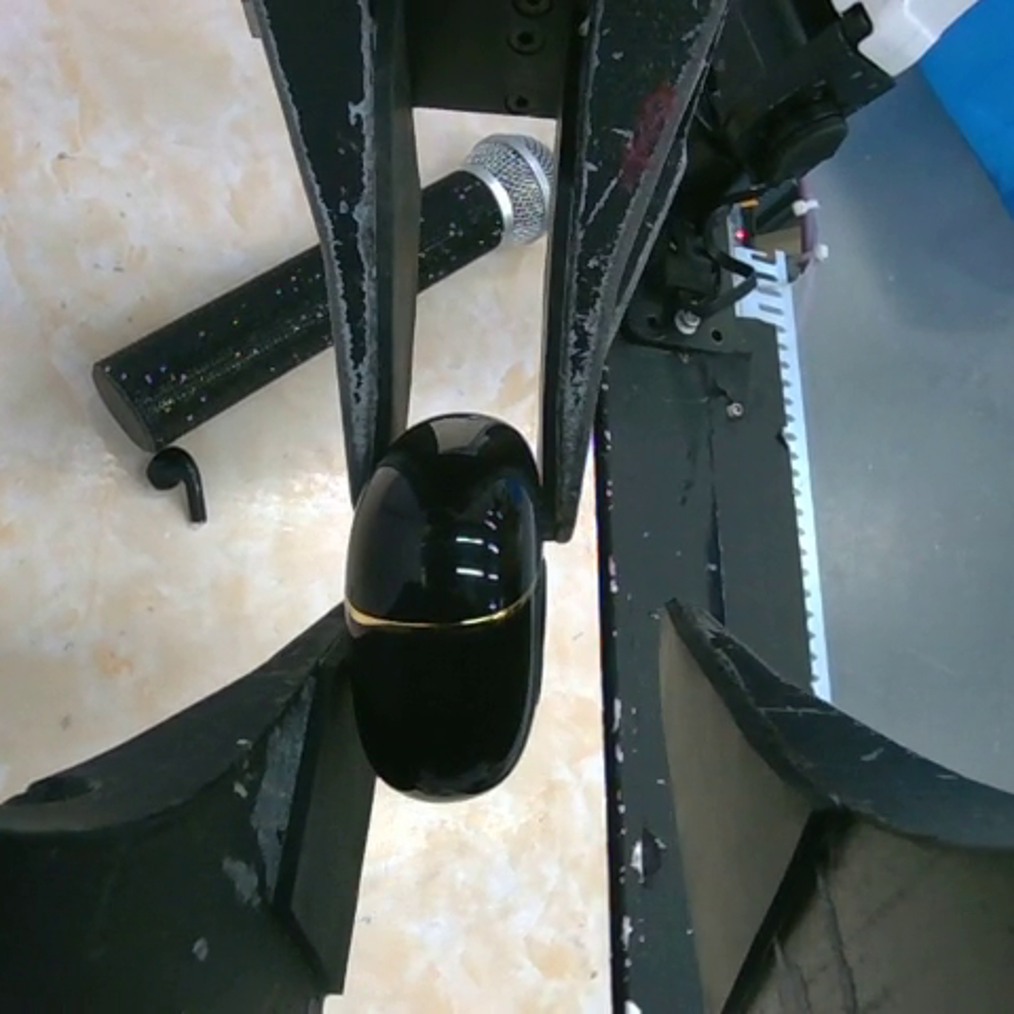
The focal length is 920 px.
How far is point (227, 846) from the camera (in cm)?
7.5
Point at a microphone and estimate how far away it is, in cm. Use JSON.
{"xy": [250, 336], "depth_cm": 35.3}
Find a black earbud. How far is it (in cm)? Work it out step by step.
Position in the image: (170, 465)
Endpoints: (154, 455), (204, 501)
Size in pixels = √((204 - 154)² + (501 - 455)²) = 68 px
Physical size ≈ 2.6 cm
Depth = focal length · physical size / size in pixels = 920 · 2.6 / 68 = 35.2 cm
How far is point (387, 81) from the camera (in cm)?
11.1
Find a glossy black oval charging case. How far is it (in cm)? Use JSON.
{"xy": [444, 548], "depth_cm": 10.4}
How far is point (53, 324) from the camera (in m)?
0.35
